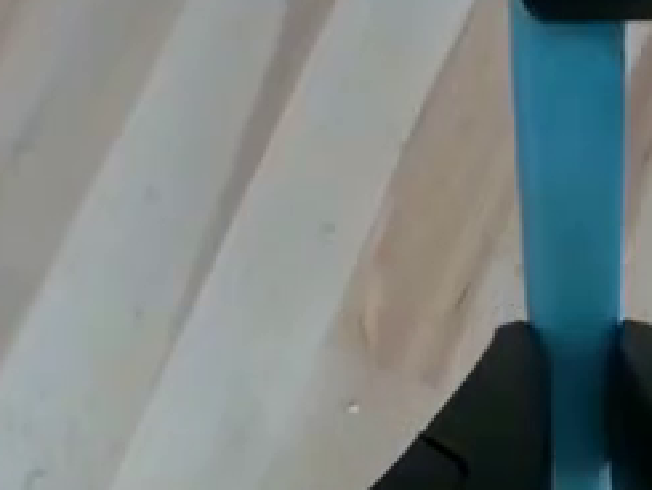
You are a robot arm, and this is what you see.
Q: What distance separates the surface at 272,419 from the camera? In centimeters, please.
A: 29.5 cm
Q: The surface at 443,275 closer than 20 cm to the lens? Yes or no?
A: No
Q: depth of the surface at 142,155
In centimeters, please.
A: 31.1 cm
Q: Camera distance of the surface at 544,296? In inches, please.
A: 4.1 in
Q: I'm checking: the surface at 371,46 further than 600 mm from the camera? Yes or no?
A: No
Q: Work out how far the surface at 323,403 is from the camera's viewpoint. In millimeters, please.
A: 296 mm
